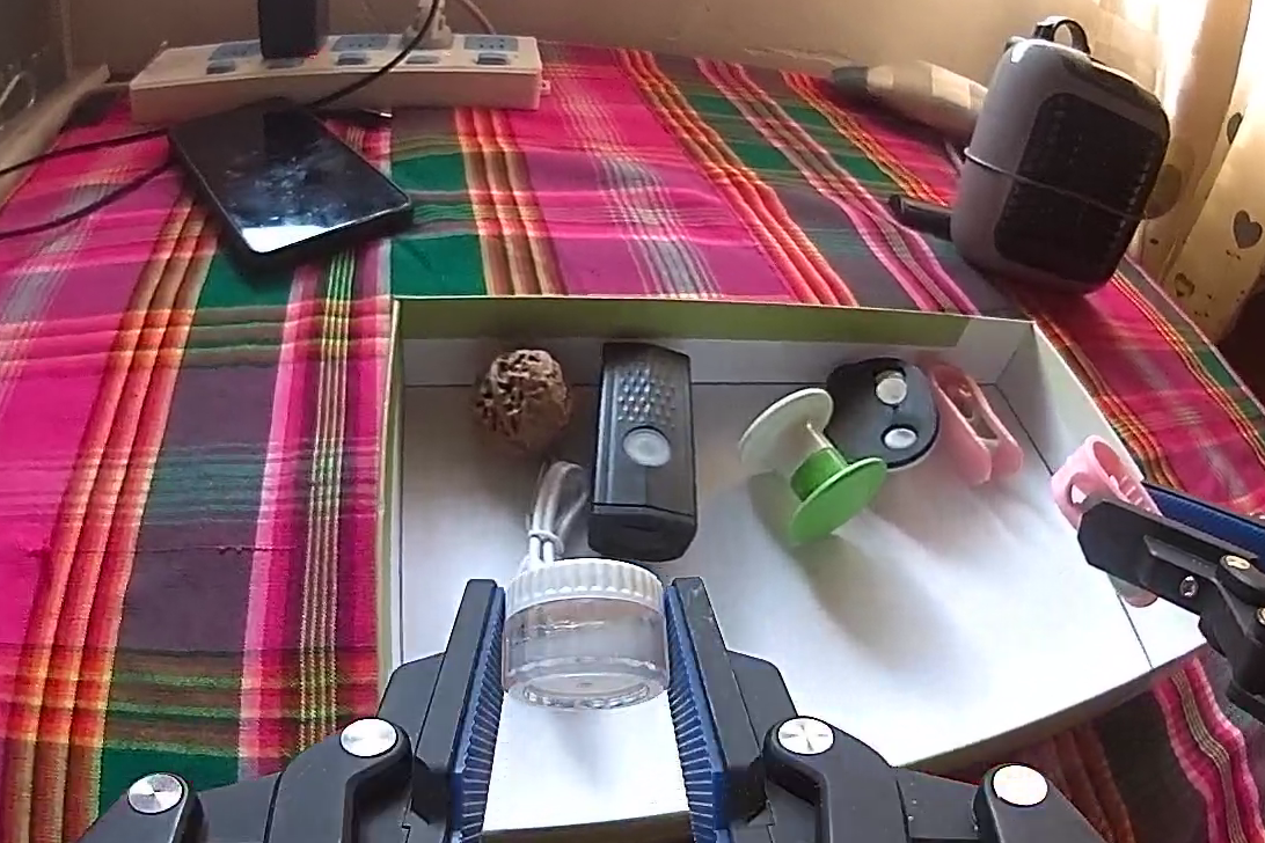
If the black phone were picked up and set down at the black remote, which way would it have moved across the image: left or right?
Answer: right
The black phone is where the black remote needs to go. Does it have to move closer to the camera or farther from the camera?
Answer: farther
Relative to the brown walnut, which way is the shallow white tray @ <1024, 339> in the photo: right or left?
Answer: right
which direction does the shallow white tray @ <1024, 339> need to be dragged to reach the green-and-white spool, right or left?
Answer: left
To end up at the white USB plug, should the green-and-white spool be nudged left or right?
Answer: left
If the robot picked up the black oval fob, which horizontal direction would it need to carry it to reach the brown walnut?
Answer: left
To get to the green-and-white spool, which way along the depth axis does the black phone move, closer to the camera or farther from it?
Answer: closer
